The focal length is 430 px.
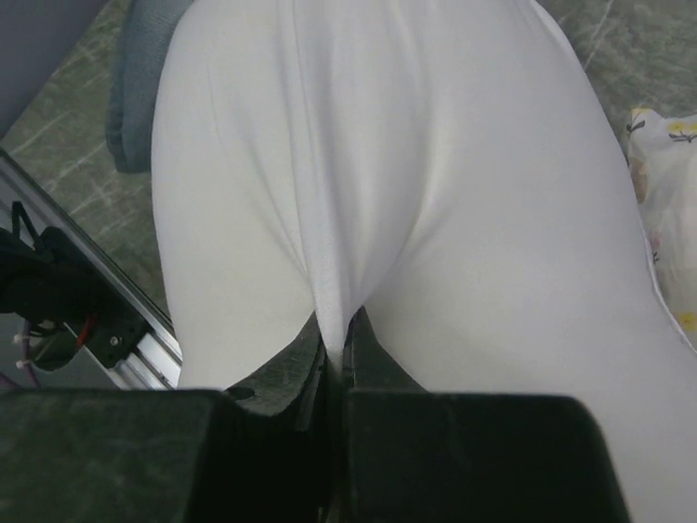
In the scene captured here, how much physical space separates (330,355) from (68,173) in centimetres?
61.1

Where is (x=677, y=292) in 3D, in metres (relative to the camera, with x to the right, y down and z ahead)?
(0.250, 0.026, 0.330)

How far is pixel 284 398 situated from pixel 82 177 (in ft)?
1.998

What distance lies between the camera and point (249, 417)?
0.140 feet

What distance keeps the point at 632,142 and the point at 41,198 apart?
0.685 metres

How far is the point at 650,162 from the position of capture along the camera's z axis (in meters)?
0.356

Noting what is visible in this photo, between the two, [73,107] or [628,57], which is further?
[73,107]

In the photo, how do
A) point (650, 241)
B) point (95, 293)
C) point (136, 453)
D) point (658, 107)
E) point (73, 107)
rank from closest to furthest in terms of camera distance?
point (136, 453) < point (650, 241) < point (658, 107) < point (95, 293) < point (73, 107)

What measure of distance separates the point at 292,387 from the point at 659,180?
38.7 centimetres

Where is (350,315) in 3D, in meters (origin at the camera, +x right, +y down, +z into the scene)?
(-0.002, 0.017, 0.129)

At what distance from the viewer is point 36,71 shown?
0.588 metres

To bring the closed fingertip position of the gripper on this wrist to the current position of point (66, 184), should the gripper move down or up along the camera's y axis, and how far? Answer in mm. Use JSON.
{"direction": "up", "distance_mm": 117}

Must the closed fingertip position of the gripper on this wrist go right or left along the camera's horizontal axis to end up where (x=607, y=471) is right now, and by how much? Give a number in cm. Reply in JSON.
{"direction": "right", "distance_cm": 2.4}

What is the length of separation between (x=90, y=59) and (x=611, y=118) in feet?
2.145

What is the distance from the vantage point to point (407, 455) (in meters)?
0.031

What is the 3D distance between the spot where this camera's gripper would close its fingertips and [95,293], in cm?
46.7

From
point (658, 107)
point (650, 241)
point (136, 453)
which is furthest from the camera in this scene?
point (658, 107)

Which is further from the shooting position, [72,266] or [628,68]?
[72,266]

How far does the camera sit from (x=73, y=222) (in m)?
0.544

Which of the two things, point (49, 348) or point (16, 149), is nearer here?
point (49, 348)

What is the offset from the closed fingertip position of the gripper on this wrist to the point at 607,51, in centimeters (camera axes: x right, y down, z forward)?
(26.2, -23.2, 28.6)

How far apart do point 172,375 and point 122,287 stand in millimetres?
126

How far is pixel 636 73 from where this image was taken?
426 mm

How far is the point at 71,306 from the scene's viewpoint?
47.0cm

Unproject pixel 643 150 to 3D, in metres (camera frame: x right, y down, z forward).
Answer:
(0.245, -0.093, 0.363)

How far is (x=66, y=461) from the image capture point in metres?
0.031

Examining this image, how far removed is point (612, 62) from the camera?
1.419ft
